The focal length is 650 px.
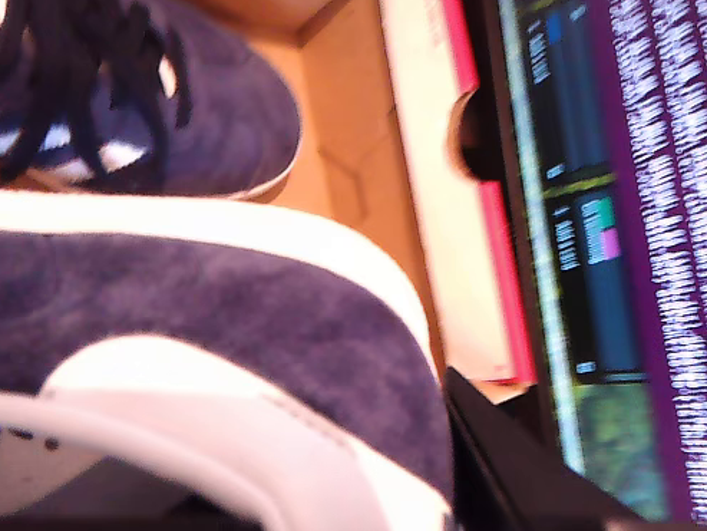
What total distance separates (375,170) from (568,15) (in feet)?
0.37

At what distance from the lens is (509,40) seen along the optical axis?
27.4 centimetres

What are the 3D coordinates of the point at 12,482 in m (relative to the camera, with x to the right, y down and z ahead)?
(-0.125, 0.080, 0.249)

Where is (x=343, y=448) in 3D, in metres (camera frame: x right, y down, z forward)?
(-0.001, 0.022, 0.079)

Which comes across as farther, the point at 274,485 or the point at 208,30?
the point at 208,30

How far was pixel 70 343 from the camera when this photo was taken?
0.258 feet

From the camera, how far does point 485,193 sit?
26.8cm

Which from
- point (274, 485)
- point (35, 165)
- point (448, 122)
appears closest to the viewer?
point (274, 485)

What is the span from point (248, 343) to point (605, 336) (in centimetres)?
20.0

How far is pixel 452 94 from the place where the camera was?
0.914 feet

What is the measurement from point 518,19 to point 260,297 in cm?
23.2

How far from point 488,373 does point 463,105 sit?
11.5 centimetres

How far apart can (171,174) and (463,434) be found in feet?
0.62

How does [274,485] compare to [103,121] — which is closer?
[274,485]

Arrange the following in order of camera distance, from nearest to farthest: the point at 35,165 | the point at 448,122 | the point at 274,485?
the point at 274,485, the point at 35,165, the point at 448,122

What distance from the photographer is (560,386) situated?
261mm

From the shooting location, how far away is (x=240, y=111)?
0.911 feet

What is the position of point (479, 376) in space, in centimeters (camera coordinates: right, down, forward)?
(5.2, 4.6, 26.9)

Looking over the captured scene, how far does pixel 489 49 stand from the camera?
10.84 inches

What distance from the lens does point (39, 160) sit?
216 millimetres

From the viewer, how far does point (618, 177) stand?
243 millimetres

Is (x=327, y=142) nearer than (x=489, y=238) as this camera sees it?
No
